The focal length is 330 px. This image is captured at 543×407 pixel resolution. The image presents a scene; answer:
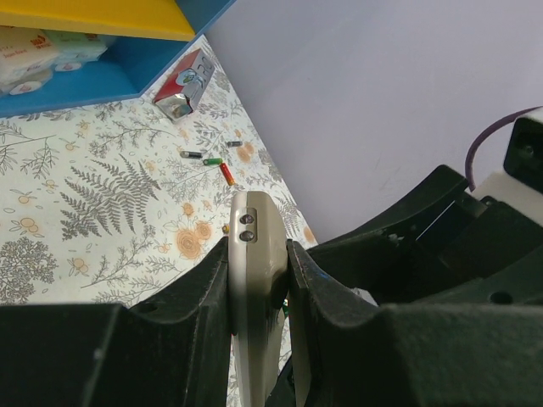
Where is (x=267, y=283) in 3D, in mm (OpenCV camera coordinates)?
(1, 25, 109)

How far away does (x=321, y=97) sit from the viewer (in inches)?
29.45

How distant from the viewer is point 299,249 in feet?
0.420

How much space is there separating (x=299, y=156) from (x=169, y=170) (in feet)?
1.286

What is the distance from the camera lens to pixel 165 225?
44.3 centimetres

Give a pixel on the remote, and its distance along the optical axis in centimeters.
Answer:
(254, 288), 10.9 centimeters

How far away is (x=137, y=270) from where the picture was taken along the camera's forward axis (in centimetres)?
38.1

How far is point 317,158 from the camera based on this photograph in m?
0.787

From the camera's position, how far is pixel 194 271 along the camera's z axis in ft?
0.339

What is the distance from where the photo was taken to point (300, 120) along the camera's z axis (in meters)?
0.783

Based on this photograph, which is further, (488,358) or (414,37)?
(414,37)

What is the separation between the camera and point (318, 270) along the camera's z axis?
10.5cm

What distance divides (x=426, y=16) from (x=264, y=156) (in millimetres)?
417

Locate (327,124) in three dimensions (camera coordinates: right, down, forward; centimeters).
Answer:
(14.3, -18.8, 75.7)

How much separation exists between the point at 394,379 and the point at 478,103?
0.737 metres

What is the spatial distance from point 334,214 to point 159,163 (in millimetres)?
461

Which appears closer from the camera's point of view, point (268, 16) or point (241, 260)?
point (241, 260)

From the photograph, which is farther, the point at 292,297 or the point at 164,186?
the point at 164,186
